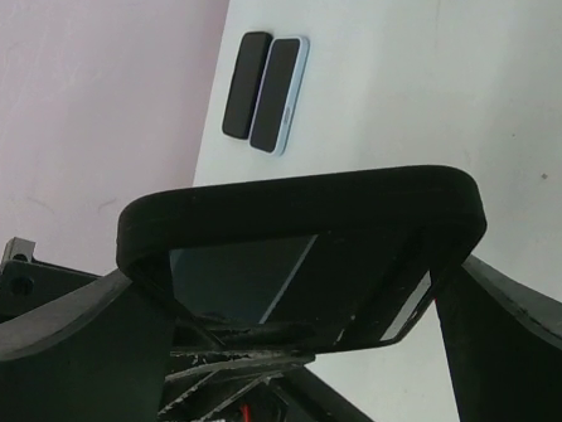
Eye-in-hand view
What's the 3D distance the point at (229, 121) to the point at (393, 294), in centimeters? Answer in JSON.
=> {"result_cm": 61.8}
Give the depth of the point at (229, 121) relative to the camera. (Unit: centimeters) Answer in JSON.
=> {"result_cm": 72.2}
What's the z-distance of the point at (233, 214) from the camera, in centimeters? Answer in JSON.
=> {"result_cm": 9.2}
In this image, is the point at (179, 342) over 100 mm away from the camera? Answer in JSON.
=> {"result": true}
